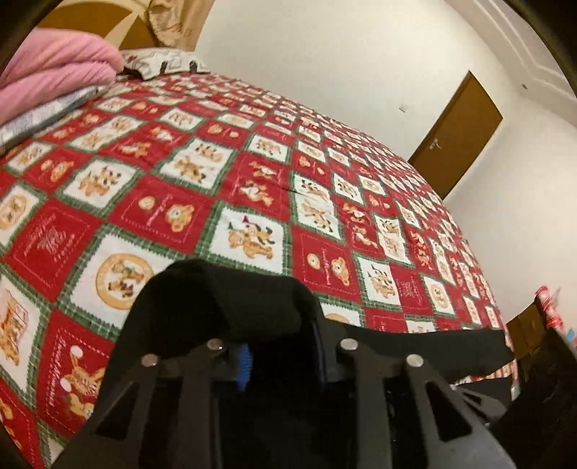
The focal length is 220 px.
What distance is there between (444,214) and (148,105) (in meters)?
1.137

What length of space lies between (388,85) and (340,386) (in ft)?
8.182

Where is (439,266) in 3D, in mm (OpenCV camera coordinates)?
(367, 48, 416)

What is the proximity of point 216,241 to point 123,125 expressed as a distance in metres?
0.317

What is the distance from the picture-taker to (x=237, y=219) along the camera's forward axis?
0.240 meters

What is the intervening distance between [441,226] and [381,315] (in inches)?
24.50

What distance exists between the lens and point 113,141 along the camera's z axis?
23.5 cm

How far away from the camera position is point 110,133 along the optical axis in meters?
0.247

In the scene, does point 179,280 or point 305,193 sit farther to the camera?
point 305,193

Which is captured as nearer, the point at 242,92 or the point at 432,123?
the point at 242,92

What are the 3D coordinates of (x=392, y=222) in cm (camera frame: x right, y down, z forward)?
(24.6, -5.2, 44.7)

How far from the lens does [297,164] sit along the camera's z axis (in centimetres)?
41.3

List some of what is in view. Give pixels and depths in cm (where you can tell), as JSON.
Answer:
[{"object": "red checked bedspread", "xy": [252, 172], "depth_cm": 32.7}, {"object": "pink blanket", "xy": [54, 71]}, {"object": "brown door", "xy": [457, 133]}]

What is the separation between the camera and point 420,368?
6.0 centimetres

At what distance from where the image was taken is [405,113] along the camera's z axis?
5.856ft

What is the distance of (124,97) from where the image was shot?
1.139ft

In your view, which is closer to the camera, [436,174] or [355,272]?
[355,272]

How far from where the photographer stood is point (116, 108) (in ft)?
0.997
